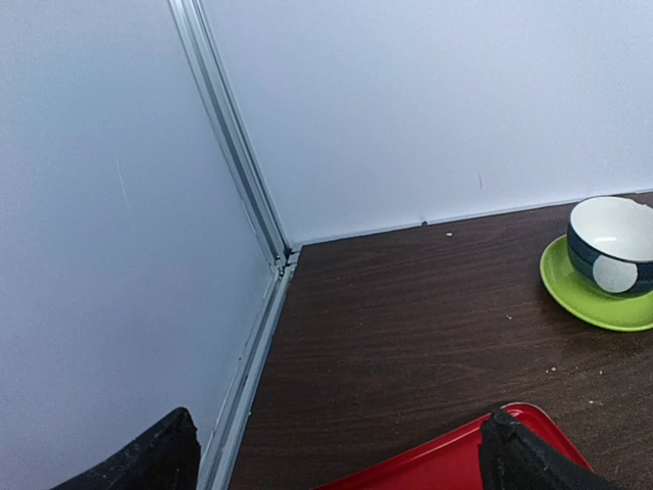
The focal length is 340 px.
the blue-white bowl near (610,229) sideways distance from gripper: Right: 11.0 inches
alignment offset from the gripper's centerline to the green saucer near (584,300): Right: 8.8 inches and down: 2.2 inches
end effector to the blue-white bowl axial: 7.9 inches
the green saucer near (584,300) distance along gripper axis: 6.0 inches
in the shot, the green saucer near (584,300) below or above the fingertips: Above
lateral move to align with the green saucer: Right: 8.8 inches
